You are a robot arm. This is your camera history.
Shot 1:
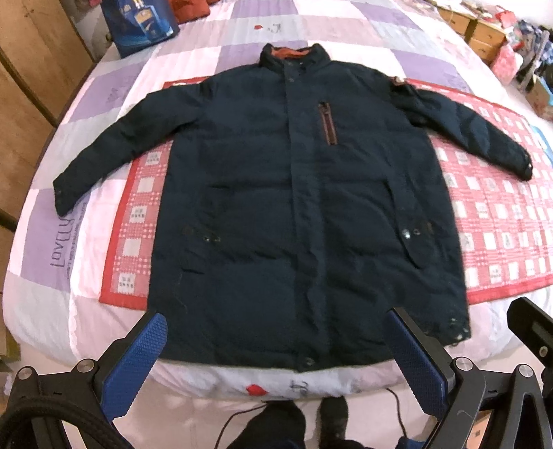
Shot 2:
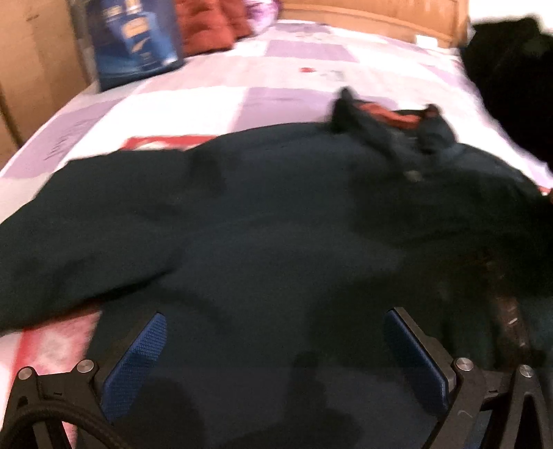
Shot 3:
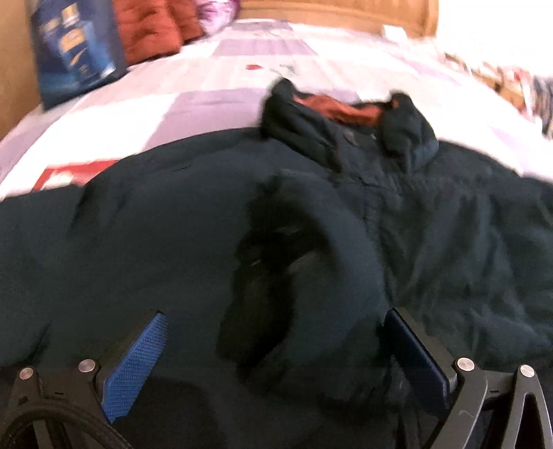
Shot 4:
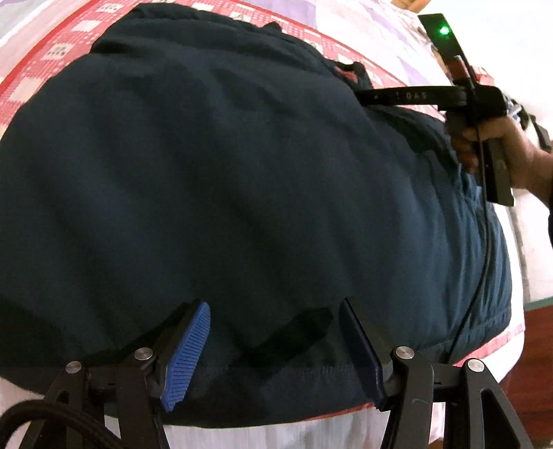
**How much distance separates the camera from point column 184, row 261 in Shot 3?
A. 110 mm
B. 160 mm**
A

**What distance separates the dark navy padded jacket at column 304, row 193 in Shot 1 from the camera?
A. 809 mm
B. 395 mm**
B

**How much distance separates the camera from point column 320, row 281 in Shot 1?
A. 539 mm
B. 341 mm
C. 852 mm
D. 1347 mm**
B

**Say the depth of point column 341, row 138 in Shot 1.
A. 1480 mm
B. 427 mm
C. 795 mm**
B

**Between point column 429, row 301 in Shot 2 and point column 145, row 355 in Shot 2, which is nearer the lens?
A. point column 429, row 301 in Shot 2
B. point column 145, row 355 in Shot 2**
B

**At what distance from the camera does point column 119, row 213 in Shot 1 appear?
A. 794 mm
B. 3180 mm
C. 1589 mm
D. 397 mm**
D

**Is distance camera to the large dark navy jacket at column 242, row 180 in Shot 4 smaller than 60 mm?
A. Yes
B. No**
B

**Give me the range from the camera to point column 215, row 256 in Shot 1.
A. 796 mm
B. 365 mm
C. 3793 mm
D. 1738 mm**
B

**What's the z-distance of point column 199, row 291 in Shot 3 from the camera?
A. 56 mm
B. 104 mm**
B

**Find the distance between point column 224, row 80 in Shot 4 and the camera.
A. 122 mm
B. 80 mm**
A

